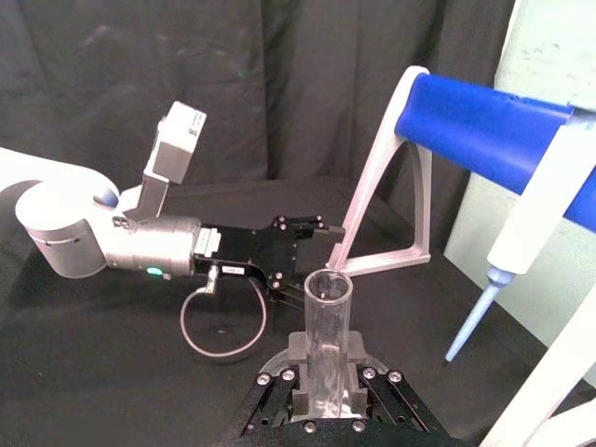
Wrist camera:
Let me know the depth of the test tube seen at <327, 325>. (in inches) Leave out the unit.
5.1

Depth reading at point <478, 426>? (in inches) Leave out the unit.
13.3

point <361, 384> further than 2 inches from cam
yes

How far into the scene is point <102, 93>, counting from the camera? (in inches) Leave out the unit.
25.6

Find the distance between point <386, 254> and the camera. (in inches) Leave out the unit.
21.6

how far point <131, 299> from the test tube seen at <327, 325>
(in inches) Leave out the unit.
15.4

What's the z-distance of point <163, 427> from the camera? (in inches) Leave out the unit.
12.5

Would point <115, 140> be more than 20 inches from the camera in this shot?
yes

